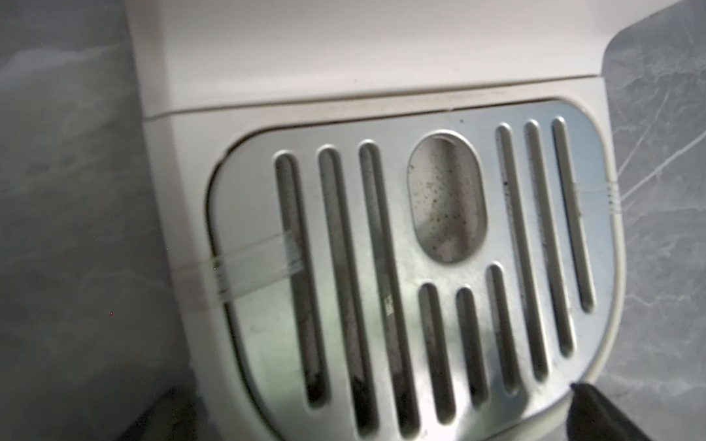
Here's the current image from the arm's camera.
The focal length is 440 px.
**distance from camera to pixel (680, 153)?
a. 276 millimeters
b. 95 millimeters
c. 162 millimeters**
c.

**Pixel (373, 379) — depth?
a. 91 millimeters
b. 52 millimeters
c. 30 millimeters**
a.

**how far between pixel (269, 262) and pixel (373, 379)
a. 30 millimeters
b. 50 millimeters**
a.

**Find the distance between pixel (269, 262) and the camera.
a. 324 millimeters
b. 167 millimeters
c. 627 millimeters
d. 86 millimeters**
d.

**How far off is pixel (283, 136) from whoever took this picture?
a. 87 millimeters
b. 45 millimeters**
a.

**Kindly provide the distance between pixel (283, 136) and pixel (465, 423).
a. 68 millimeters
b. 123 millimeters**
a.

